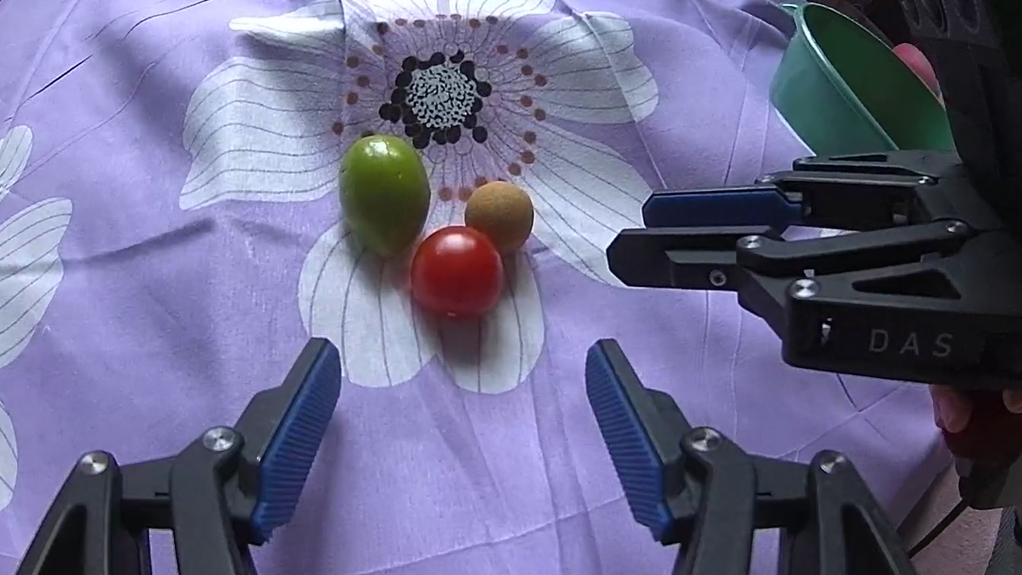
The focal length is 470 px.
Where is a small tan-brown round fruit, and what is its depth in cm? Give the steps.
Pixel: (499, 207)
Edges: (474, 190), (528, 234)
Span in pixels = √((528 - 474)² + (234 - 190)²) = 70 px
True span ≈ 2.6 cm
Depth = focal length · true span / span in pixels = 470 · 2.6 / 70 = 17.5 cm
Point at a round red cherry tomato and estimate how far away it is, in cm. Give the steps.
Pixel: (458, 275)
Edges: (410, 269), (503, 272)
Span in pixels = √((503 - 410)² + (272 - 269)²) = 93 px
True span ≈ 3.0 cm
Depth = focal length · true span / span in pixels = 470 · 3.0 / 93 = 15.2 cm
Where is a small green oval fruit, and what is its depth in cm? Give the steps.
Pixel: (382, 179)
Edges: (384, 135), (384, 256)
Span in pixels = 256 - 135 = 121 px
True span ≈ 4.3 cm
Depth = focal length · true span / span in pixels = 470 · 4.3 / 121 = 16.7 cm
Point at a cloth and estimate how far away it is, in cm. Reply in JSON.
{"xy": [115, 220], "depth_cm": 14.8}
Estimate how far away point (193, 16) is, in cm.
22.1
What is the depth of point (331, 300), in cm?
14.5
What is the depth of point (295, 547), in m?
0.092
